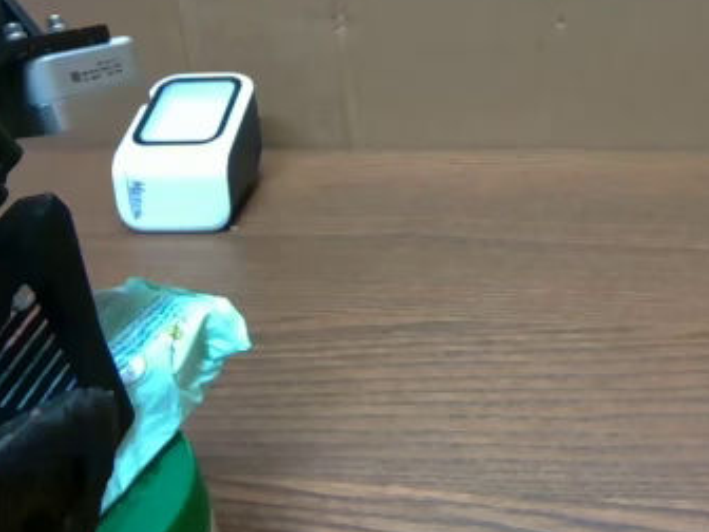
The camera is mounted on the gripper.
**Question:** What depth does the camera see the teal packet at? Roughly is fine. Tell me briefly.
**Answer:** Approximately 0.22m.

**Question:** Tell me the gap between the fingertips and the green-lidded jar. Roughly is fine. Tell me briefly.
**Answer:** I estimate 0.15m.

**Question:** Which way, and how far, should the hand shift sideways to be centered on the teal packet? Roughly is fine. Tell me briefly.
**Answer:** Maybe 0.09m to the left.

